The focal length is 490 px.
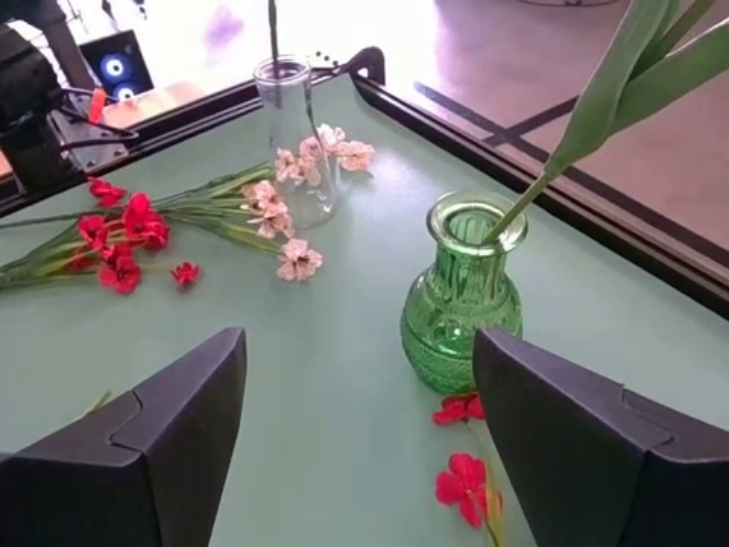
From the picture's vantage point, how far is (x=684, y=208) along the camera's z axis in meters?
1.743

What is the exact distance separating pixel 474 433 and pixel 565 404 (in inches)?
9.94

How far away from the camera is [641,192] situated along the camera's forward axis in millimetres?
1814

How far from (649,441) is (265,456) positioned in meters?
0.278

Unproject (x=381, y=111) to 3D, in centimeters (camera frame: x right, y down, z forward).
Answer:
(2.0, -19.2, 58.8)

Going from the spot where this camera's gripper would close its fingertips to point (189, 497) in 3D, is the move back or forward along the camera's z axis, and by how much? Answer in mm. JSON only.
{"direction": "back", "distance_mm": 41}

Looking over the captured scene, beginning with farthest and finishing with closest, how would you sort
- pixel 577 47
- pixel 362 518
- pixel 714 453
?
1. pixel 577 47
2. pixel 362 518
3. pixel 714 453

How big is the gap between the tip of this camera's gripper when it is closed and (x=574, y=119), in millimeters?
135

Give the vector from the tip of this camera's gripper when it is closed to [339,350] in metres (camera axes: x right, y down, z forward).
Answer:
(-0.021, 0.038, 0.251)

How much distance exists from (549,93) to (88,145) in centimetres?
221.8

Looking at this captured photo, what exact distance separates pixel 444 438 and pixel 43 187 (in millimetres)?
459

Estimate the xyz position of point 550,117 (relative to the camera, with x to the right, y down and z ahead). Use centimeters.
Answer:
(78.4, -66.1, 215.0)

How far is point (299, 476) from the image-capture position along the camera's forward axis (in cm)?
29.9

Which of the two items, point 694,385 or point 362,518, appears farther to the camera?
point 694,385

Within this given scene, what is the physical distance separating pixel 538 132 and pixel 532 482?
219.4 cm

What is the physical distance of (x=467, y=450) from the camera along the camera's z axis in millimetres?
307

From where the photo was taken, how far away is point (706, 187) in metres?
1.812

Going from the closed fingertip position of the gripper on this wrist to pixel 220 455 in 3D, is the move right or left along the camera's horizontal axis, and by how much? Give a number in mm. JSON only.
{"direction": "left", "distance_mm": 27}

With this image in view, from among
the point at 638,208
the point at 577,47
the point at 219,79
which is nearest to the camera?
the point at 219,79

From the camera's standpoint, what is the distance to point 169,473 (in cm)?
6.1

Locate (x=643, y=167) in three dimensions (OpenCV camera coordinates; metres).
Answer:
(1.032, -0.393, 1.909)

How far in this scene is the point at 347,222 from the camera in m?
0.456

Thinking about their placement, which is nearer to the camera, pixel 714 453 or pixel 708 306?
pixel 714 453

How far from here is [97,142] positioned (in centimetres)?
51.9

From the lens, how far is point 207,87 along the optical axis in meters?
0.639

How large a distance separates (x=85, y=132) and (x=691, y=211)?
1.858 metres

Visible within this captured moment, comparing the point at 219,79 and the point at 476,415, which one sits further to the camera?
the point at 219,79
